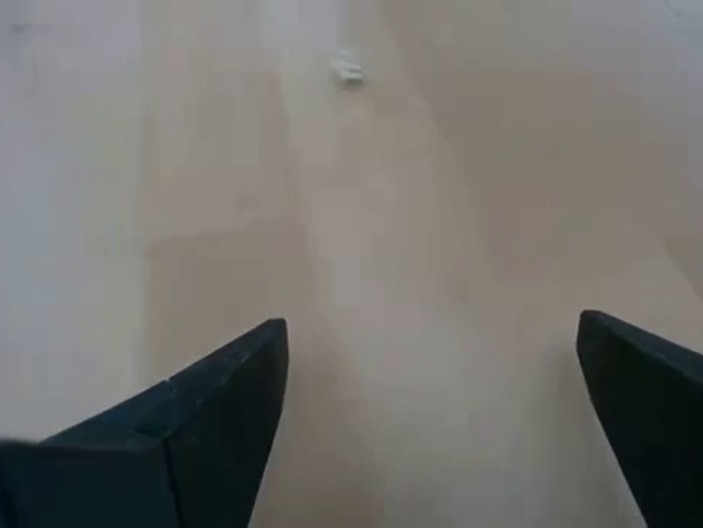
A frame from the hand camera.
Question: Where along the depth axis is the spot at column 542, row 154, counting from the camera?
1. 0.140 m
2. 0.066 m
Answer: 1

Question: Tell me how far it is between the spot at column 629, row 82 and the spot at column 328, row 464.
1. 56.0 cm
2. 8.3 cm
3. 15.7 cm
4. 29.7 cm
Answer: 3

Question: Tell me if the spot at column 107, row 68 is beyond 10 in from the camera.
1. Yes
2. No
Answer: 2

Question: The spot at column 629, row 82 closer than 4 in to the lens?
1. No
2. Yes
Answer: 1

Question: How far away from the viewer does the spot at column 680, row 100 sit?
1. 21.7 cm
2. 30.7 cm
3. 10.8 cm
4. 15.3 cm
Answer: 4

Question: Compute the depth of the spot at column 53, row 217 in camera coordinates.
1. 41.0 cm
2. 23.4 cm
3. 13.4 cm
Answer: 3

